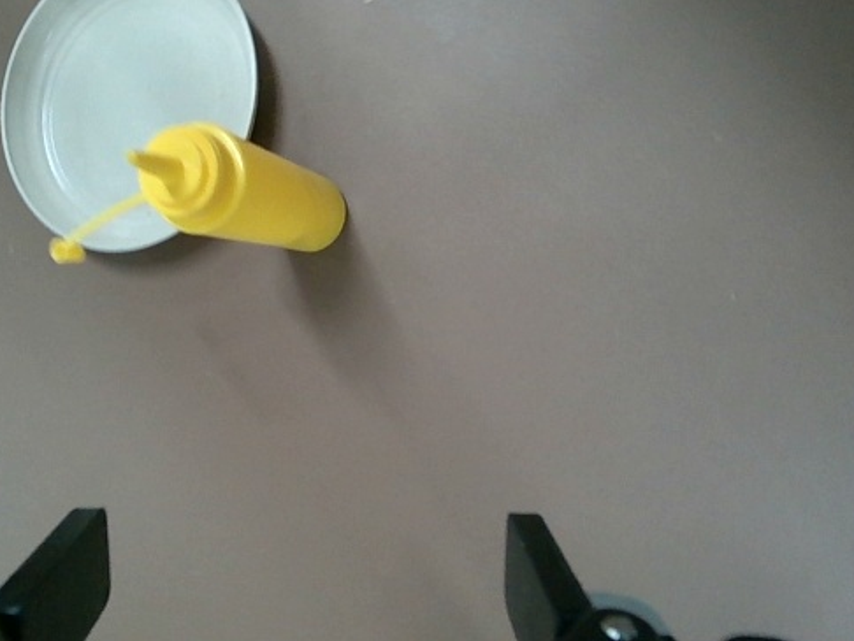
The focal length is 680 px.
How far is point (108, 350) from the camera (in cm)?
44.9
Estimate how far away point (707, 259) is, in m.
0.334
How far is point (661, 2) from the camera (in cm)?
34.9
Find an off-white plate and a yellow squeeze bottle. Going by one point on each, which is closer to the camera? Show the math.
Off-white plate: at (136, 48), depth ≈ 44.8 cm
Yellow squeeze bottle: at (218, 185), depth ≈ 27.3 cm
Comparison: 27.3 < 44.8
Closer to the camera: yellow squeeze bottle
